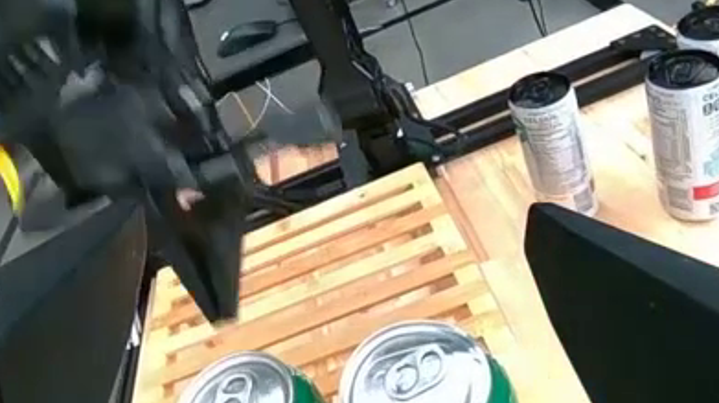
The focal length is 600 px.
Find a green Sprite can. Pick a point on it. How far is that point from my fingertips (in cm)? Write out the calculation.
Where the fingertips would meet: pixel (352, 223), depth ≈ 10.9 cm
Green Sprite can: pixel (427, 400), depth ≈ 19.7 cm
Ahead = object depth − fingertip depth = 19.7 − 10.9 = 8.8 cm
Right of the fingertips ≈ 3.4 cm
Down from the fingertips ≈ 7.4 cm
Total distance = √(ahead² + right² + down²) = √(8.8² + 3.4² + 7.4²) = 12.0 cm
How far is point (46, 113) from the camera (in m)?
0.27
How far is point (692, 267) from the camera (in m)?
0.08
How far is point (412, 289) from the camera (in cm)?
40.5
